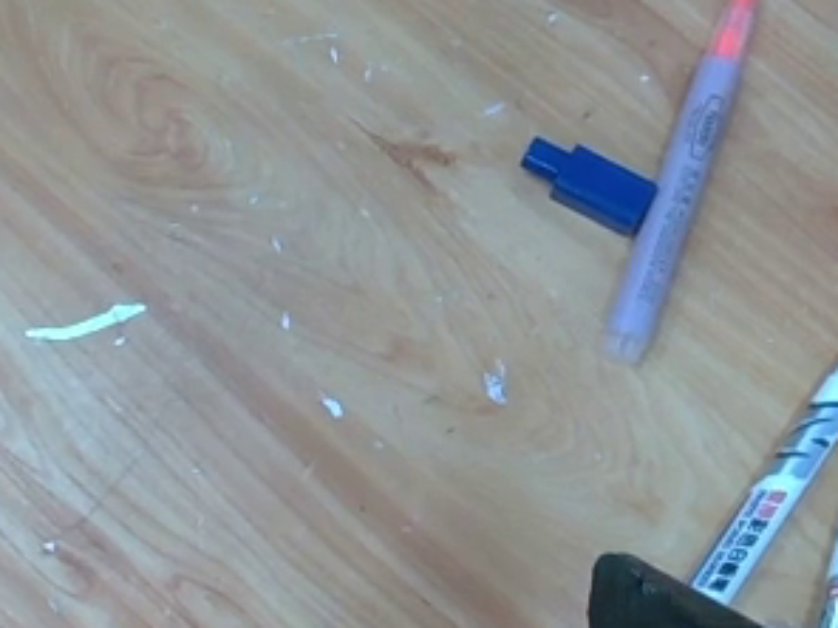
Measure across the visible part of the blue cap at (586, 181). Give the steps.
Real size: about 3.3 cm
Edges: (528, 153), (645, 211)
Apparent size = sqrt((645 - 528)^2 + (211 - 153)^2) = 131 px
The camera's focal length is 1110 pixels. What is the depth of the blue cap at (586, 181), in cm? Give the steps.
Depth = focal length * real size / apparent size = 1110 * 3.3 / 131 = 28.0 cm
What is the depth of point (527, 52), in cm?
29.4
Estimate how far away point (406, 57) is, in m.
0.30
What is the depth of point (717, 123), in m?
0.28
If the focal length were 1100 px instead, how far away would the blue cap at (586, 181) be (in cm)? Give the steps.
Depth = focal length * real size / apparent size = 1100 * 3.3 / 131 = 27.7 cm
